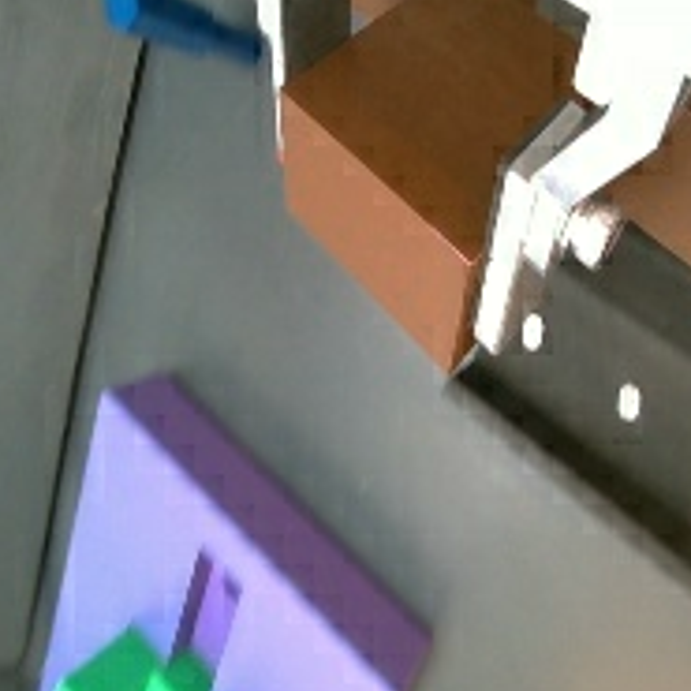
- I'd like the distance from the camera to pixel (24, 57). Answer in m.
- 0.376 metres
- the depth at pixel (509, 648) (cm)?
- 32.5 centimetres
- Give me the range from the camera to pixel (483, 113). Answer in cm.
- 15.1 centimetres
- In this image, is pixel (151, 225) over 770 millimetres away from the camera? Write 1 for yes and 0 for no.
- 0
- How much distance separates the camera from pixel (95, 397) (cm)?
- 46.8 centimetres
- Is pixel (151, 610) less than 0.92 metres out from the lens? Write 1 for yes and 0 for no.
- 1
